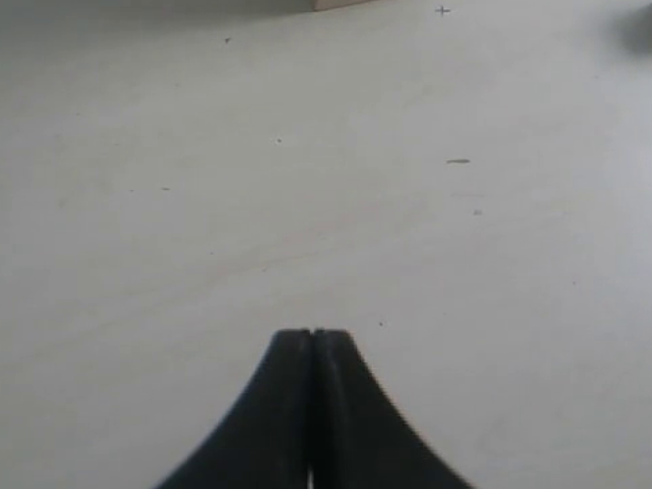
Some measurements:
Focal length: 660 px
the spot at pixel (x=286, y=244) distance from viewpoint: 34.1 cm
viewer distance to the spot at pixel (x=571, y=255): 36.6 cm
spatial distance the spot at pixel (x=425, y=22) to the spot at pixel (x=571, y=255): 16.4 cm
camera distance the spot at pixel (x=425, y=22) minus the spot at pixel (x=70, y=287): 8.7 cm
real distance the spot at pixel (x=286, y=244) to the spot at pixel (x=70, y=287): 10.6 cm
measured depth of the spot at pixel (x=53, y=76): 35.1 cm
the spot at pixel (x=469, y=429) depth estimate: 32.6 cm
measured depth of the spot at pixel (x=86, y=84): 35.3 cm
